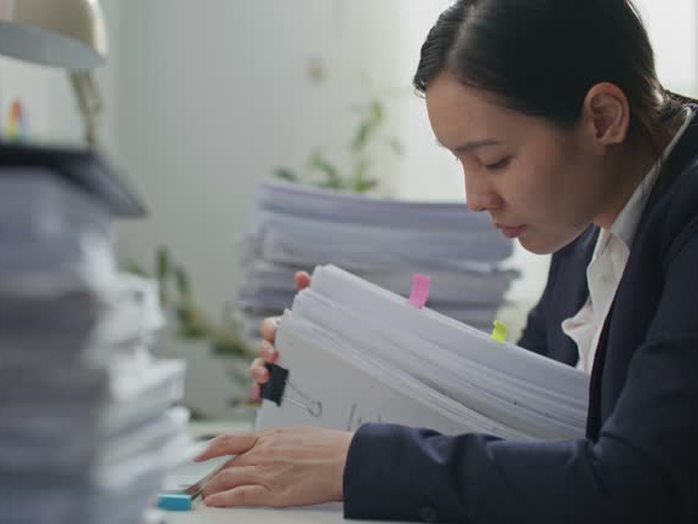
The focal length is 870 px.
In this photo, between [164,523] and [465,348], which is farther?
[465,348]

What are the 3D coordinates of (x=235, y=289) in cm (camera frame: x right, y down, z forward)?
(-30, 7, 230)

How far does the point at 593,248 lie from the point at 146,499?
0.76m

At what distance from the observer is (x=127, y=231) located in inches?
91.5

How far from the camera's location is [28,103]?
1.49 m

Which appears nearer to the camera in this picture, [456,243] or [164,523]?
[164,523]

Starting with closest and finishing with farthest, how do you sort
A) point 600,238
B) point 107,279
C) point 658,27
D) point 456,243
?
1. point 107,279
2. point 600,238
3. point 456,243
4. point 658,27

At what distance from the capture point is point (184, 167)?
2.32 metres

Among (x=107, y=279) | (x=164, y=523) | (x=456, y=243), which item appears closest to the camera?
(x=107, y=279)

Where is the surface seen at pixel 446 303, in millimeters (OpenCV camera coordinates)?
(141, 61, 1264)

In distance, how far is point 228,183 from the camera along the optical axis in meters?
2.32

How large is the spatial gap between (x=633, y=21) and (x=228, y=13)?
168 centimetres

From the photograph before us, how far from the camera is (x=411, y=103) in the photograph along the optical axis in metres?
2.26

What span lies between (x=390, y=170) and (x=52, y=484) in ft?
6.55

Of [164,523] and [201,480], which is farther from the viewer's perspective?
[201,480]

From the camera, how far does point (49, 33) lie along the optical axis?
846 millimetres

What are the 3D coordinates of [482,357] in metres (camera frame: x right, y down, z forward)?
(0.11, 0.08, 0.74)

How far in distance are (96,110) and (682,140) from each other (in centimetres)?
148

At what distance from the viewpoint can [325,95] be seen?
2306 mm

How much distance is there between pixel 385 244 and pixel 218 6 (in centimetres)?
133

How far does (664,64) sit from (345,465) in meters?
1.90

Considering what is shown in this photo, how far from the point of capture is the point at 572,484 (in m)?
0.61

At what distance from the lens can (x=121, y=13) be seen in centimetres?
231
